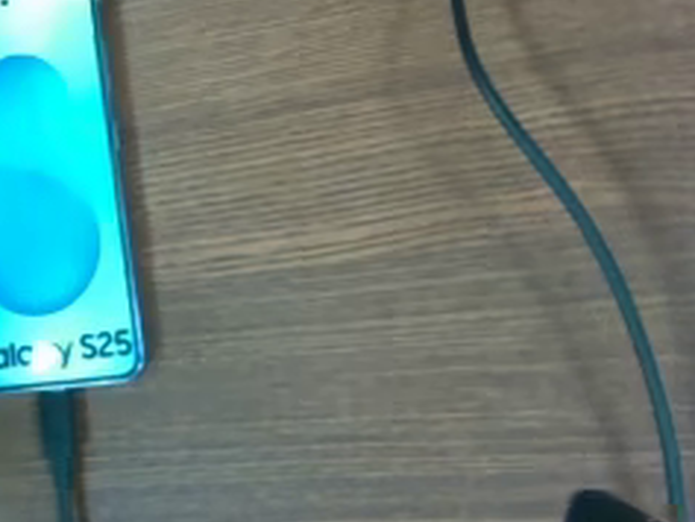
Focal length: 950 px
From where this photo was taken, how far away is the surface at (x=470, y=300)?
32.0 cm
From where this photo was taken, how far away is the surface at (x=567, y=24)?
31.8 cm
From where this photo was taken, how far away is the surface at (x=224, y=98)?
32.6 cm
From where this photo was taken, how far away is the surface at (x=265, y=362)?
32.4 cm
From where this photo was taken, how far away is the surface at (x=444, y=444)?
32.0 cm
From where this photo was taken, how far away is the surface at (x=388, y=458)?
32.1 cm
